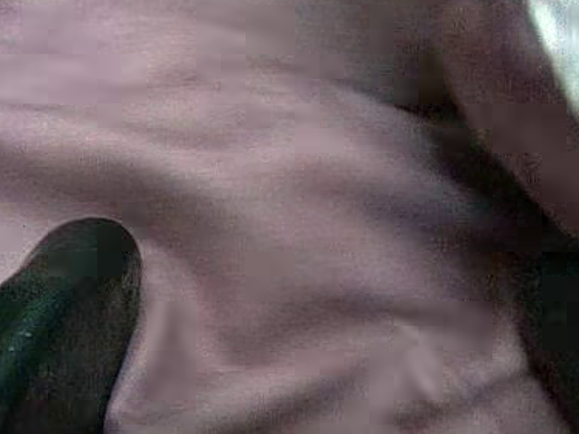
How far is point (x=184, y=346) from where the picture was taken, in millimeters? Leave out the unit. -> 93
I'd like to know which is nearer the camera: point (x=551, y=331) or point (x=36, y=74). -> point (x=551, y=331)
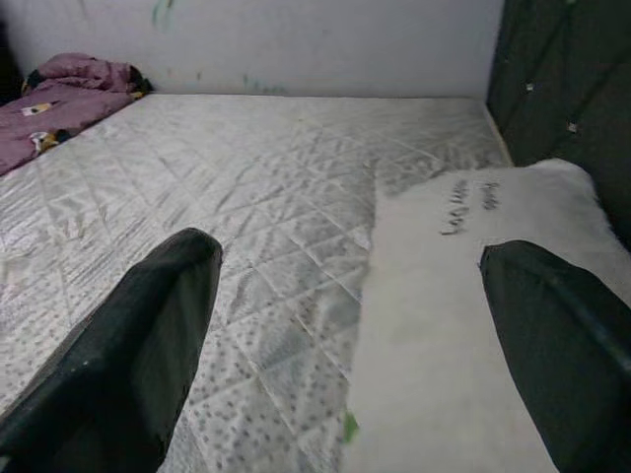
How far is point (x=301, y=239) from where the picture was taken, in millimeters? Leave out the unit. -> 775
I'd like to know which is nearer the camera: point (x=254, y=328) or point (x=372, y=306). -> point (x=372, y=306)
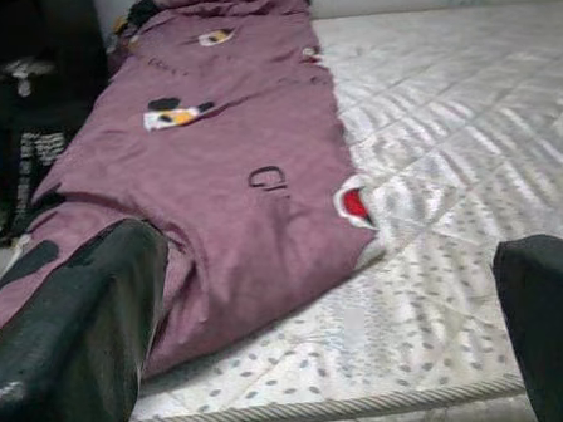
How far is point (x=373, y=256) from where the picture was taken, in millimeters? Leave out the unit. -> 496
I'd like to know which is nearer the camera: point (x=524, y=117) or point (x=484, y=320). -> point (x=484, y=320)
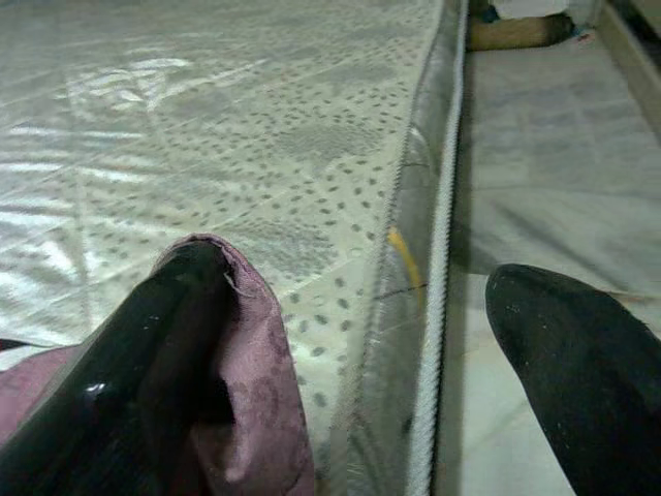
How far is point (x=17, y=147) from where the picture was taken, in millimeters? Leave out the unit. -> 518
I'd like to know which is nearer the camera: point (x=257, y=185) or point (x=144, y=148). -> point (x=257, y=185)
